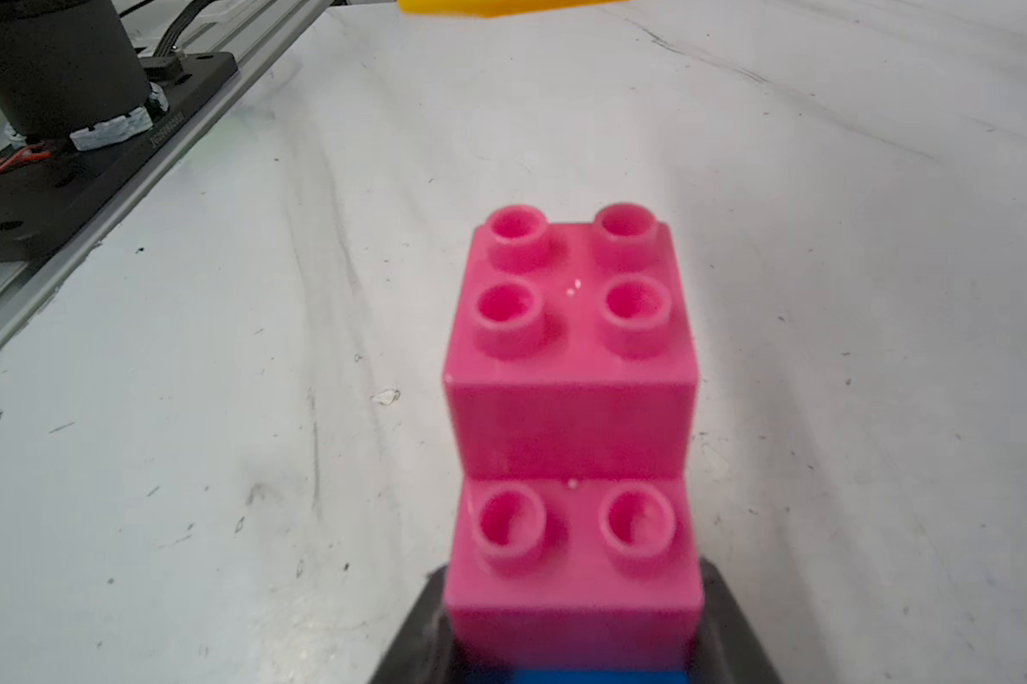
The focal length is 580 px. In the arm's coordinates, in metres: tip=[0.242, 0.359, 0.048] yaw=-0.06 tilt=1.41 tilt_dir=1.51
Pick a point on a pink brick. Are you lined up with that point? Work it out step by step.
Pink brick: at (573, 558)
Spot straight below the gripper: (573, 600)
Gap right in the image ~ -0.001 m
Gap up in the image ~ -0.008 m, after correcting for the viewing angle (in raw pixels, the point is above the landing spot)
Image right, in the arm's axes = (cos(yaw), sin(yaw)) = (cos(-0.06), sin(-0.06)) = (0.998, -0.060)
Image up, in the arm's axes = (-sin(yaw), cos(yaw)) = (0.060, 0.998)
Move = gap right * image right + gap up * image up = -0.001 * (0.998, -0.060) + (-0.008) * (0.060, 0.998) = (-0.001, -0.008) m
Goal = tip + move = (0.242, 0.359) + (-0.001, -0.008) = (0.241, 0.351) m
Distance to move = sqrt((-0.001)**2 + (-0.008)**2) = 0.008 m
Lined up (within 0.02 m)? 0.008 < 0.02, so yes
